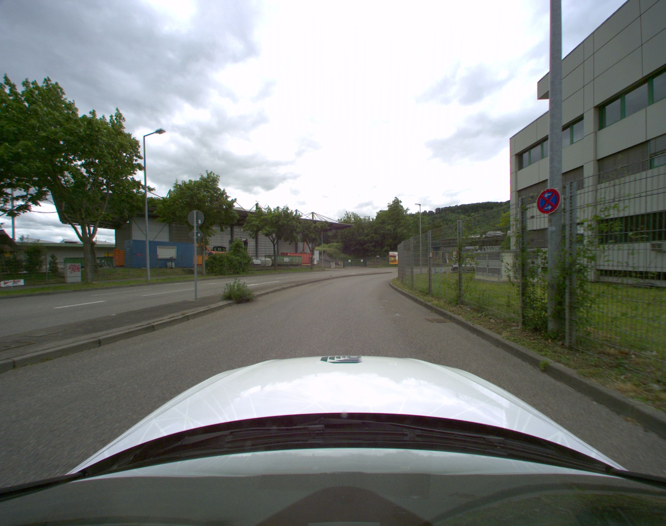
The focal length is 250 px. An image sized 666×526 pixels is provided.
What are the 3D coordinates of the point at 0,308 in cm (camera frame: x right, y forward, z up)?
(-1213, 896, -166)

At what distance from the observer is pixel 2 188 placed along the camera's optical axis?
14436 mm

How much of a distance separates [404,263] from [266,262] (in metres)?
29.6

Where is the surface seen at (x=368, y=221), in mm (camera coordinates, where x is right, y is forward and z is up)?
(8242, 67039, 10644)

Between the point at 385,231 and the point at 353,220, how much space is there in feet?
36.2

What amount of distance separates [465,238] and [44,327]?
11.1 metres

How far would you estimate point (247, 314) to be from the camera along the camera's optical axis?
287 inches

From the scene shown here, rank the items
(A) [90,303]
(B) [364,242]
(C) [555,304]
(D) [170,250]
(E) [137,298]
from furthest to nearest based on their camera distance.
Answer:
(B) [364,242] > (D) [170,250] > (E) [137,298] > (A) [90,303] > (C) [555,304]

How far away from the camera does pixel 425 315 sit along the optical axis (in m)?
7.10

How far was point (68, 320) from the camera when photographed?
6774 millimetres

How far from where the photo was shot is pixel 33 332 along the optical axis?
5.09 m

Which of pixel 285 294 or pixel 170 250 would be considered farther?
pixel 170 250

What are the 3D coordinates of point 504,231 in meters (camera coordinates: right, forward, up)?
(3.45, 5.15, 0.61)

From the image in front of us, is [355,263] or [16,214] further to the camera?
[355,263]

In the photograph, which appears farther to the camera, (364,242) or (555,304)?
(364,242)

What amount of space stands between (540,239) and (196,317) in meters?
26.6

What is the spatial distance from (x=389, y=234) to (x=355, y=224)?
1003 centimetres

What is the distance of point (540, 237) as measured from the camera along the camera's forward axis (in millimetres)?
21786

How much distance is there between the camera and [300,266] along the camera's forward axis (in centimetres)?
4568

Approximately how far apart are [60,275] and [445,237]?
91.3 feet

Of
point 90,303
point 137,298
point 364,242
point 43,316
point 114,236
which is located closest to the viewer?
point 43,316

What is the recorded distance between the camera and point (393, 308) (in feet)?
26.6

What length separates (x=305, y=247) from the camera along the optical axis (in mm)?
56654
